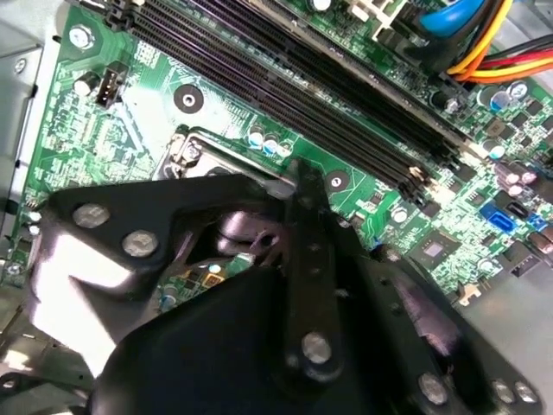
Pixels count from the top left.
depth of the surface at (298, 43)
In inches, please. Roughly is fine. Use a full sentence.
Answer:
From the viewpoint of this photo, the surface at (298, 43) is 5 in away.
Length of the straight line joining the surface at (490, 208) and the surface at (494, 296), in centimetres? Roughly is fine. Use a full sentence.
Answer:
The Euclidean distance from the surface at (490, 208) to the surface at (494, 296) measures 7 cm.
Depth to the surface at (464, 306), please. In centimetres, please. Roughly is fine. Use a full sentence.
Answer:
The estimated depth of the surface at (464, 306) from the camera is 21 cm.
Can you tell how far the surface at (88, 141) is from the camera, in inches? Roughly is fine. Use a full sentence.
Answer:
The z-distance from the camera to the surface at (88, 141) is 6 in.
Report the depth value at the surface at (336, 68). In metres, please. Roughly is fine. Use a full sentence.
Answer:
The camera is separated from the surface at (336, 68) by 0.13 m.
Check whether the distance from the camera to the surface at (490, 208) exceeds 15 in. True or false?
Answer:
False
